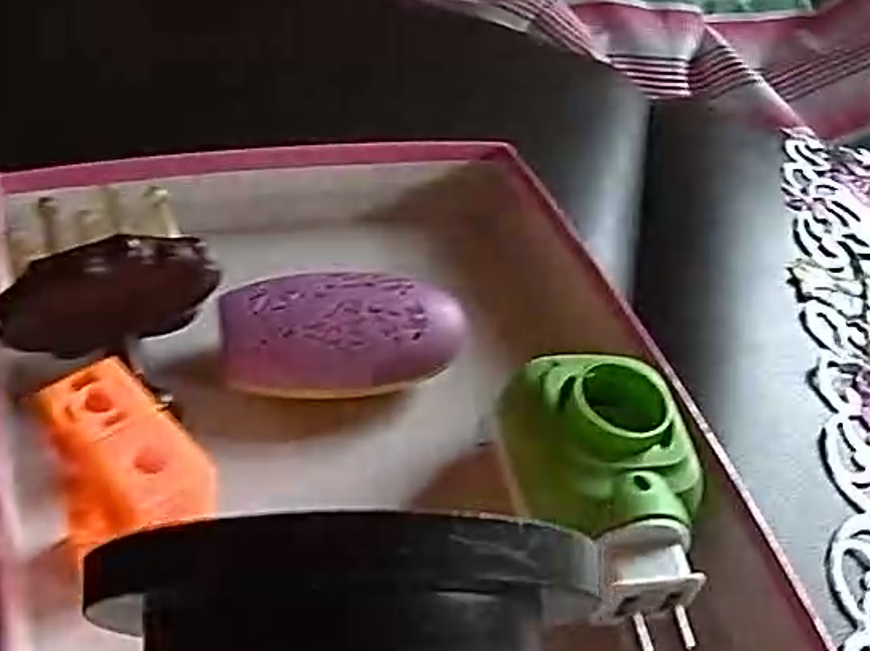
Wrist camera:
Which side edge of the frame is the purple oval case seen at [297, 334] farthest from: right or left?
right

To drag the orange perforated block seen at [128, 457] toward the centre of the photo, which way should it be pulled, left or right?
right

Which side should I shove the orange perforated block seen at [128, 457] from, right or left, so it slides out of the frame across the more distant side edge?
left

